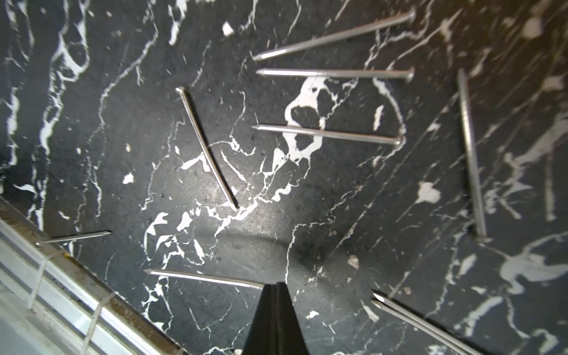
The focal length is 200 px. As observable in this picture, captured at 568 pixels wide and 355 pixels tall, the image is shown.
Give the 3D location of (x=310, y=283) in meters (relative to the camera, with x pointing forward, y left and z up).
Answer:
(0.123, -0.022, -0.060)

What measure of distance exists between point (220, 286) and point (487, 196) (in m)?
0.158

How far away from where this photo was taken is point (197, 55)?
115mm

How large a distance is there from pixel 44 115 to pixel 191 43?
0.419ft

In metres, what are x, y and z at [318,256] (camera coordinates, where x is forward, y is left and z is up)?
(0.119, -0.025, -0.043)

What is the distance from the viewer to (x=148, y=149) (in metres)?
0.131

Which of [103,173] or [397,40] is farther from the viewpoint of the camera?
[103,173]

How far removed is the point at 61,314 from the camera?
0.177 m

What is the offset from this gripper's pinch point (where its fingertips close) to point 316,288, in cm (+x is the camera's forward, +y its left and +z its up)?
(2.7, -2.5, -1.2)

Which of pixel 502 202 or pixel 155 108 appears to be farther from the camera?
pixel 155 108

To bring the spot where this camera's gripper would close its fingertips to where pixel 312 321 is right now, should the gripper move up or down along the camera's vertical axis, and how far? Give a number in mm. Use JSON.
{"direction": "down", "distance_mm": 34}

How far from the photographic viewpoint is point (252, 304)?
0.134 metres

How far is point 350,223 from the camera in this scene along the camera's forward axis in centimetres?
11.2

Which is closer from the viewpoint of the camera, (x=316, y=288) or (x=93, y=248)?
(x=316, y=288)

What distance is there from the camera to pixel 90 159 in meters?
0.142

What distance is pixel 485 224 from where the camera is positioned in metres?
0.098

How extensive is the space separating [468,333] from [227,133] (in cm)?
17.0

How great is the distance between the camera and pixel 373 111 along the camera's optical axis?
0.101m

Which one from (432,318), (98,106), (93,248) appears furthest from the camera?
(93,248)

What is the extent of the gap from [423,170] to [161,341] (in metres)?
0.222

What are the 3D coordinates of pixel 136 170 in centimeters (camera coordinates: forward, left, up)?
(13.6, 9.4, 0.6)

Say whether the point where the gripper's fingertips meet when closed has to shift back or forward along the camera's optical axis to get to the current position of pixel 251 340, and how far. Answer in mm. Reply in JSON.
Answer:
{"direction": "back", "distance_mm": 33}

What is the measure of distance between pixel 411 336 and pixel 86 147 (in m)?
0.239

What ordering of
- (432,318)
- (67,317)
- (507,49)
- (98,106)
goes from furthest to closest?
1. (67,317)
2. (98,106)
3. (432,318)
4. (507,49)

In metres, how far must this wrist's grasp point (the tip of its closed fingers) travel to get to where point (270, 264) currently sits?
0.031

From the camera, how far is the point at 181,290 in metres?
0.144

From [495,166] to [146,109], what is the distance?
7.58 inches
